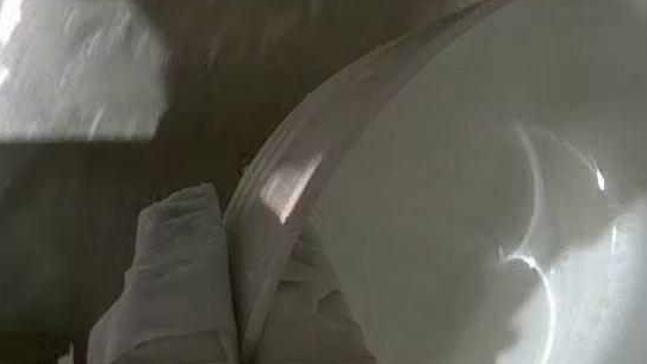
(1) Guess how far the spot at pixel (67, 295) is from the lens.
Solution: It's 16.4 centimetres away.
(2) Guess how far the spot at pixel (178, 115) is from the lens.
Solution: It's 17.2 centimetres away.
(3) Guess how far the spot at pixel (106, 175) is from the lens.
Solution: It's 16.8 centimetres away.
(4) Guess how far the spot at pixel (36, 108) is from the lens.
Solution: It's 16.1 centimetres away.
